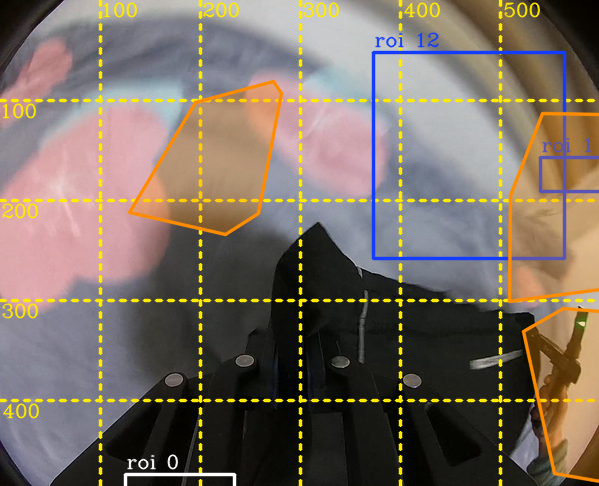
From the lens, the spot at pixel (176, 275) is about 151 mm away.
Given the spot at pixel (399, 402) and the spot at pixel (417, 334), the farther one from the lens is the spot at pixel (417, 334).
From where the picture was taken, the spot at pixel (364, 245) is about 241 mm away.
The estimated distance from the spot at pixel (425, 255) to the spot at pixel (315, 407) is 282 mm.
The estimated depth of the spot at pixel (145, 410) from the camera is 49 mm.
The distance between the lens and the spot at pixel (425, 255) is 282 mm.
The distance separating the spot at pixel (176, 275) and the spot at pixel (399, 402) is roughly 154 mm.
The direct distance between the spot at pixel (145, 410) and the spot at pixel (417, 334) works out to 239 mm.
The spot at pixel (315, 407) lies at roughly 64 mm from the camera.
